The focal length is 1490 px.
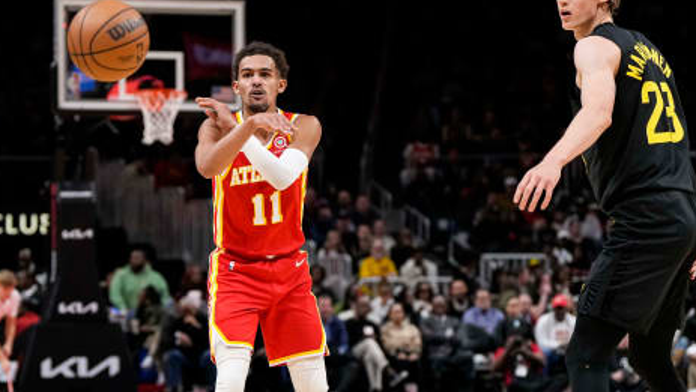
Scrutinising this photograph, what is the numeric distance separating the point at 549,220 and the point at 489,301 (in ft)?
16.7

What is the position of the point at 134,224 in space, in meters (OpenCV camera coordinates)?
(-3.06, 0.41, 21.36)

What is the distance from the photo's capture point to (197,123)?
73.7 feet

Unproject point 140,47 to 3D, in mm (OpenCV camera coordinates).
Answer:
(-1665, -1194, 11966)

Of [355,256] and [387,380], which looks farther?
[355,256]

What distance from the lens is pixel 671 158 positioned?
217 inches

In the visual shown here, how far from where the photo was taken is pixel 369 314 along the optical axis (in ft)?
56.4

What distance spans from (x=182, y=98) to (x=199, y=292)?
339 centimetres

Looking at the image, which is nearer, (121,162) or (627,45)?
(627,45)

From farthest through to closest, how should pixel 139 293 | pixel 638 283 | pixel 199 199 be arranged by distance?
1. pixel 199 199
2. pixel 139 293
3. pixel 638 283

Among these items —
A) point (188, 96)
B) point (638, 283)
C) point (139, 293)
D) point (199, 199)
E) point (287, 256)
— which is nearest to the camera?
point (638, 283)

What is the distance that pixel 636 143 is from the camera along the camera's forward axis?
5472 mm

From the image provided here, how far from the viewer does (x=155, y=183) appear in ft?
70.7

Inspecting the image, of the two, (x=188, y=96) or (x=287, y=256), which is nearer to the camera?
(x=287, y=256)

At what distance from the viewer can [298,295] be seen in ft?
22.9

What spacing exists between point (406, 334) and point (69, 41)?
20.6ft

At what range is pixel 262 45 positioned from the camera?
7.07 meters

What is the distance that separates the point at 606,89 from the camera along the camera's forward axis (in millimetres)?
5268

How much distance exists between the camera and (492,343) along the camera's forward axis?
671 inches

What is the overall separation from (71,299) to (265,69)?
848 centimetres

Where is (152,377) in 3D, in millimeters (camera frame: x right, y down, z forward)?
(-2246, 2091, 17129)

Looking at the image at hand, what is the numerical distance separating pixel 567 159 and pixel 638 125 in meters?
0.61

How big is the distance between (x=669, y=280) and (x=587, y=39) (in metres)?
0.94
